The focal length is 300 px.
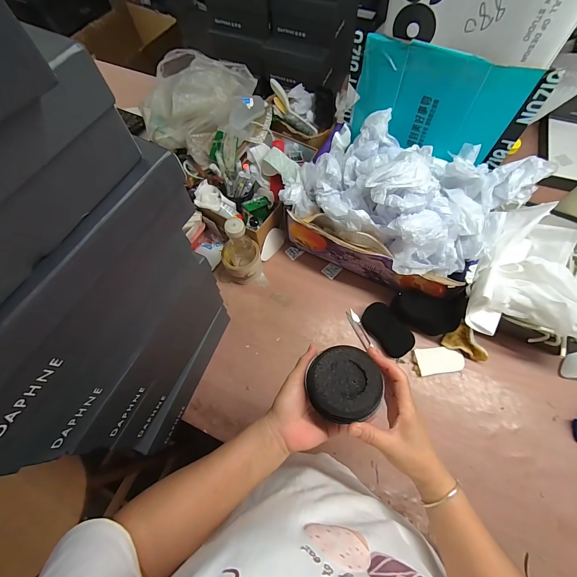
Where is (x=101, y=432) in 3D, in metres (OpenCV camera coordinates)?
(-0.249, 0.192, 0.401)

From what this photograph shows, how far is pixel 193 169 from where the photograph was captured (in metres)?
0.768

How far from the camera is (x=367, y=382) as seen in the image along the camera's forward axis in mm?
363

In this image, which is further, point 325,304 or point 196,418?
point 325,304

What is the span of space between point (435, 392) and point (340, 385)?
1.243 ft

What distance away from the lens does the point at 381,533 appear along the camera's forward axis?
0.299 m

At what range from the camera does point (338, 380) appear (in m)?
0.365

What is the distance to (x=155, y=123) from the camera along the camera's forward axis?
0.765 m

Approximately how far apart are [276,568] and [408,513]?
439 mm

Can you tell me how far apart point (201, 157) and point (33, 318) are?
25.14 inches

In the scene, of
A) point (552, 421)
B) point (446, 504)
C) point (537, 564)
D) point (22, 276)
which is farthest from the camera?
point (552, 421)

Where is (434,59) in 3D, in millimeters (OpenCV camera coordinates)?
(263, -412, 525)

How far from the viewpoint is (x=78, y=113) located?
20.7 cm

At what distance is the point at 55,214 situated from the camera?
0.736 ft

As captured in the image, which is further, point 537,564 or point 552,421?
point 552,421

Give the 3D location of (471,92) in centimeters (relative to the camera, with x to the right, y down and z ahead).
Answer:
(33.6, -36.0, 53.5)

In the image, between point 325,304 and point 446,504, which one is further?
point 325,304

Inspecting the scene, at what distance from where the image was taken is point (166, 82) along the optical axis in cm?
79.4

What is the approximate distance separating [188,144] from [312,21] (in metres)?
0.453

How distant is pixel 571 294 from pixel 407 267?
27.5cm

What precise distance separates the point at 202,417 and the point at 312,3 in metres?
1.011

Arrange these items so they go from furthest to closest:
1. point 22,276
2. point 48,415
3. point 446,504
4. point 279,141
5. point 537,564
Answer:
1. point 279,141
2. point 537,564
3. point 446,504
4. point 48,415
5. point 22,276

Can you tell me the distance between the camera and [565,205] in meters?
0.688
